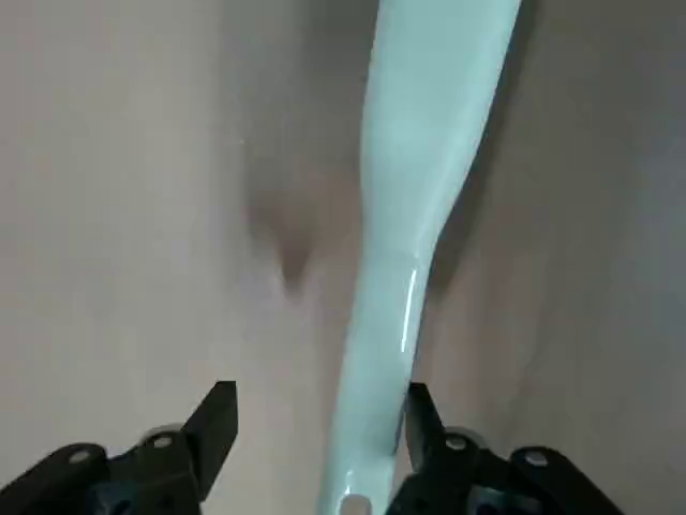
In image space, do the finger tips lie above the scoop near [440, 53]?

no

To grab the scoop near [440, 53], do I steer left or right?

right

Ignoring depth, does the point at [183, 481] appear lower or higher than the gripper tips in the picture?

lower

